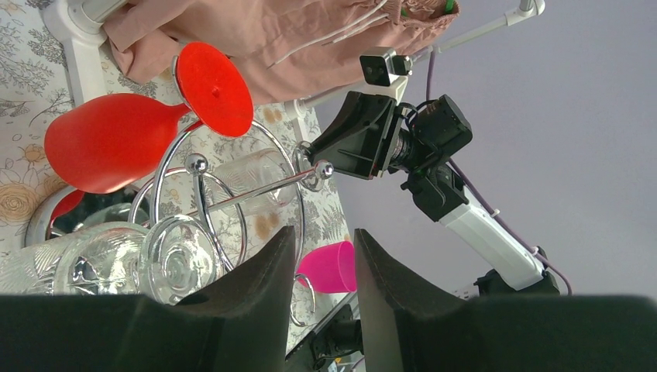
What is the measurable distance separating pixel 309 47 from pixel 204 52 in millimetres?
379

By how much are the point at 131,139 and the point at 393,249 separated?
84.1 cm

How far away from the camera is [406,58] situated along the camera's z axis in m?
0.398

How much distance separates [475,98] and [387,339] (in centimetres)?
91.5

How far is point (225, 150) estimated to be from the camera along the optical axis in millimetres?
596

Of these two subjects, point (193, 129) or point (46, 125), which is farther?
point (46, 125)

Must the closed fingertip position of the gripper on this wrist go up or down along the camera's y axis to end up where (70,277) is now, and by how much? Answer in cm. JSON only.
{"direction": "down", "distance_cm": 2.4}

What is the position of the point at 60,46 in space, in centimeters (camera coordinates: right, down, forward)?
(-32.0, -16.9, 39.1)

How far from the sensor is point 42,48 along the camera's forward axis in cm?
37.4

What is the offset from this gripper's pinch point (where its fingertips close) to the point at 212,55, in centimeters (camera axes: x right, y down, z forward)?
(-9.0, -12.3, 10.8)

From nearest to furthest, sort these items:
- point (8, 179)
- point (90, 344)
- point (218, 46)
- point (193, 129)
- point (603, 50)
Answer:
point (90, 344)
point (193, 129)
point (8, 179)
point (218, 46)
point (603, 50)

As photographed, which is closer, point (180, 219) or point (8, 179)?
point (180, 219)

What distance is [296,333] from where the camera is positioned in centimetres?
64.0

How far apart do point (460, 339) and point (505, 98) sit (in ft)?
3.067

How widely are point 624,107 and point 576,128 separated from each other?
0.096 metres

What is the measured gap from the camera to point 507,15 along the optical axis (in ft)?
2.010

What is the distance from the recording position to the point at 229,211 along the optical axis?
56.9cm

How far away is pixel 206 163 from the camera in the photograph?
20.3 cm

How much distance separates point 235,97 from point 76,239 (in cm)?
15.3

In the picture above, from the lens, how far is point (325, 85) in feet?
2.286

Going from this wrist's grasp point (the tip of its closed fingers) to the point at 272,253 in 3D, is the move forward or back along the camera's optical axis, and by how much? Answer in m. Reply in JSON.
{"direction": "back", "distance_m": 0.041}

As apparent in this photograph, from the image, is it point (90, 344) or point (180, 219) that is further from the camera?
point (180, 219)

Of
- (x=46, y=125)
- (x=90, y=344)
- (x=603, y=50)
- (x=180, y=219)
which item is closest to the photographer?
(x=90, y=344)

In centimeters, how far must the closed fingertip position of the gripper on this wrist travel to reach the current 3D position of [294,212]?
60.1

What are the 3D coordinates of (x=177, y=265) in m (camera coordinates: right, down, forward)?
(-0.074, 0.037, 0.160)

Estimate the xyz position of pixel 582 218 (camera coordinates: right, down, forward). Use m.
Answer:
(0.609, 0.071, 0.797)

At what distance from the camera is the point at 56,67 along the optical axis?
381 millimetres
